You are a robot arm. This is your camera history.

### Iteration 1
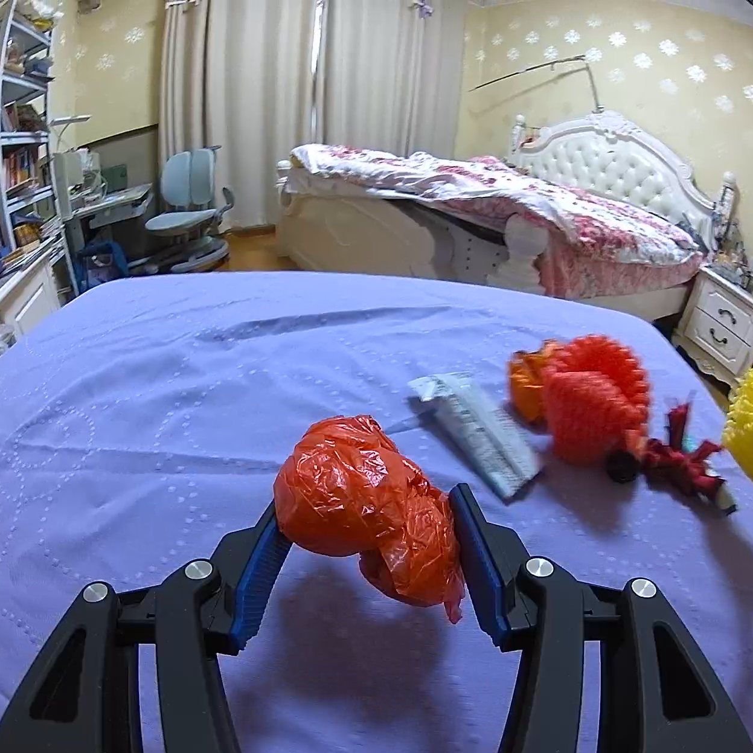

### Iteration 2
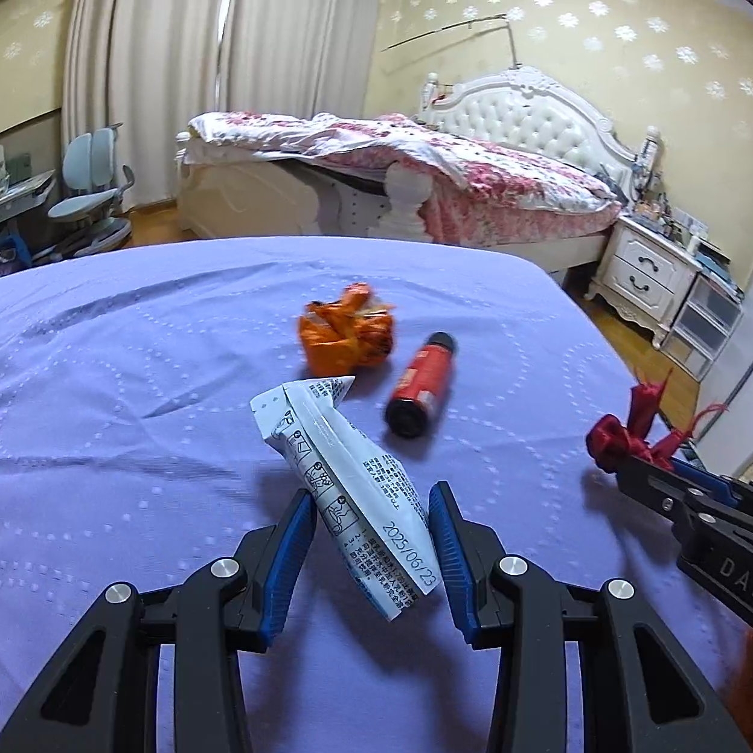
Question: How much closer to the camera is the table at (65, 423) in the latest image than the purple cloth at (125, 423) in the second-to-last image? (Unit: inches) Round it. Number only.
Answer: 2

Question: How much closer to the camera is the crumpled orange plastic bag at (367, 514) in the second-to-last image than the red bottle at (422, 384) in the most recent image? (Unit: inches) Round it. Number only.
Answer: 3

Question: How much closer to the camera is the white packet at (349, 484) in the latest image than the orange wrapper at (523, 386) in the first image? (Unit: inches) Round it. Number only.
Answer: 4

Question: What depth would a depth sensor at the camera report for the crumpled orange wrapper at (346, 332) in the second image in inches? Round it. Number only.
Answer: 7

